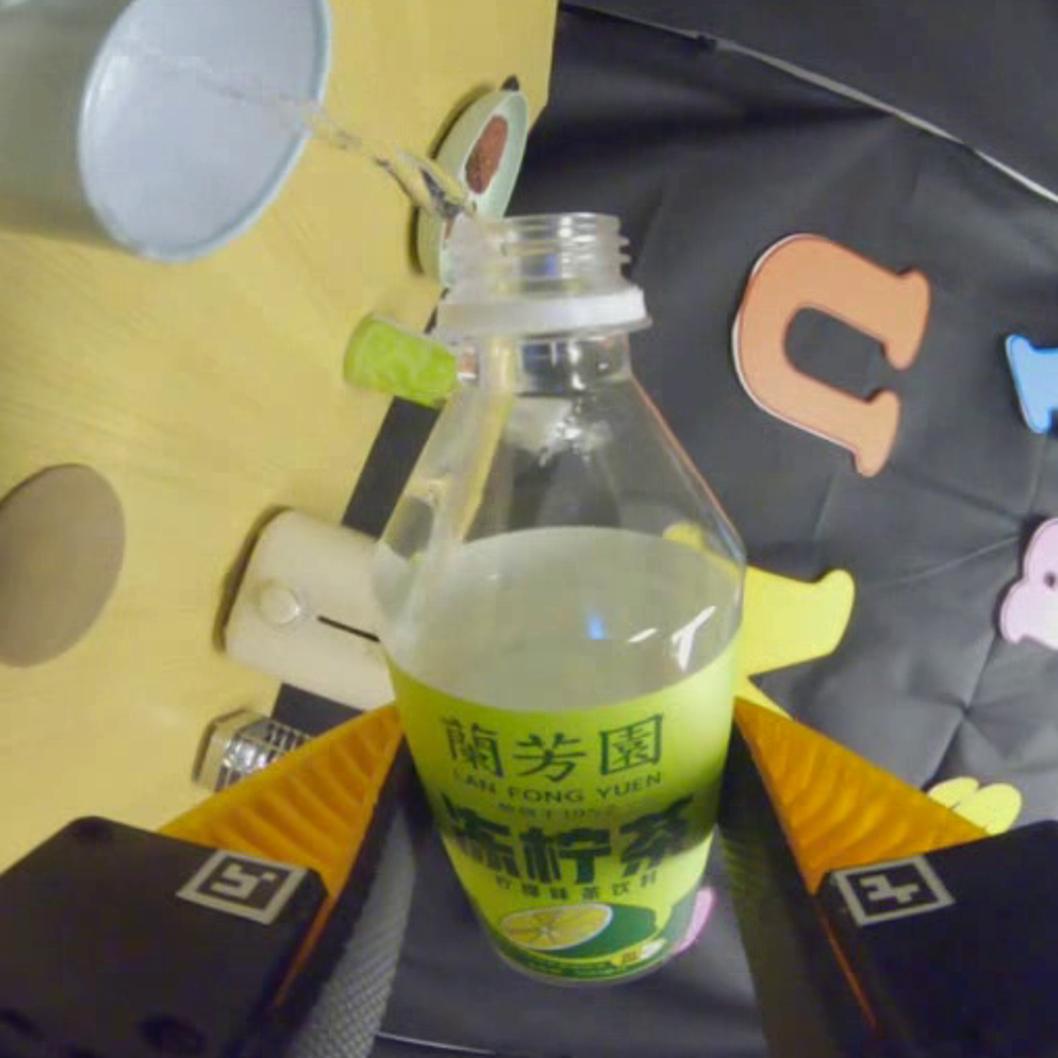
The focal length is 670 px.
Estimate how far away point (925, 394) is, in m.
0.844
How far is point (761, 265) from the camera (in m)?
0.812
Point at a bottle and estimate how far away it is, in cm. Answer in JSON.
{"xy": [557, 550], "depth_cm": 9.9}
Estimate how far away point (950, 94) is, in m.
0.781
